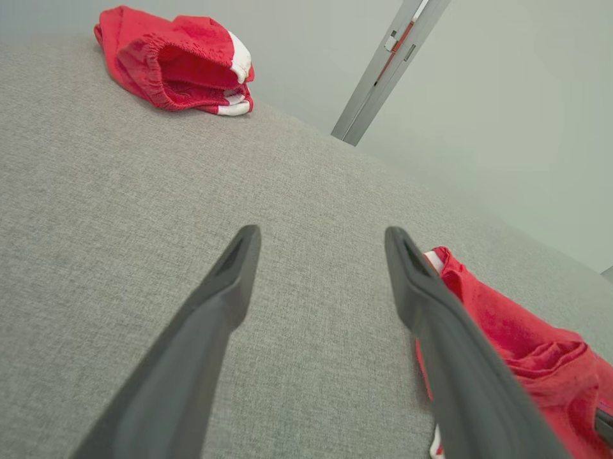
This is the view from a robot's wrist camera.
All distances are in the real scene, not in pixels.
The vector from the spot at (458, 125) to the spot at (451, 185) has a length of 16.7 centimeters.
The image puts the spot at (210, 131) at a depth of 30.1 centimeters.
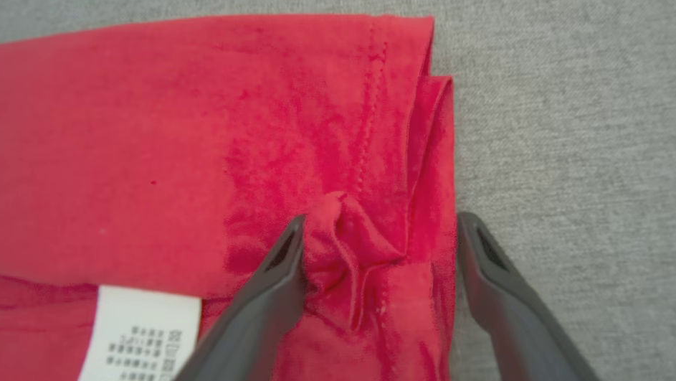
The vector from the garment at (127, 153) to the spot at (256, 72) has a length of 4.5 centimeters.
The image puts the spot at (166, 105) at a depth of 11.3 centimeters.
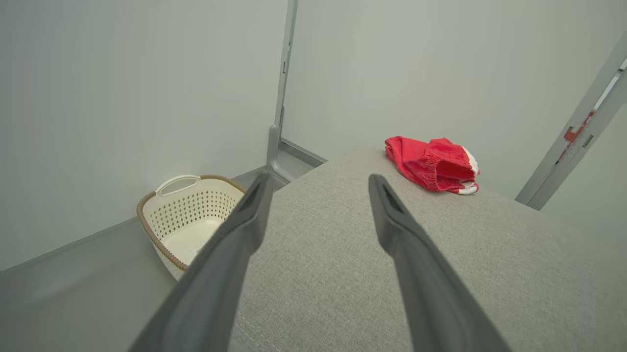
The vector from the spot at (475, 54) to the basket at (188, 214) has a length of 95.1 centimeters.
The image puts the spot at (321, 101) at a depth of 99.6 centimeters.
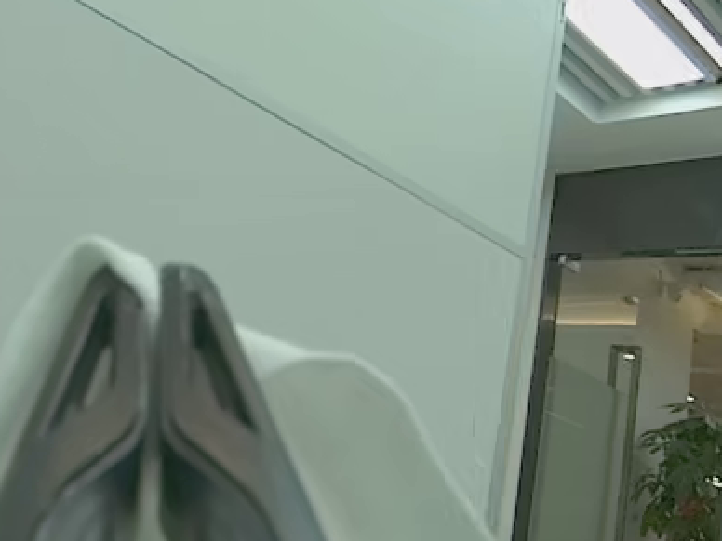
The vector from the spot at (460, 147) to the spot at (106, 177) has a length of 55.2 centimeters.
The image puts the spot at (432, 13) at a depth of 120.0 centimeters.
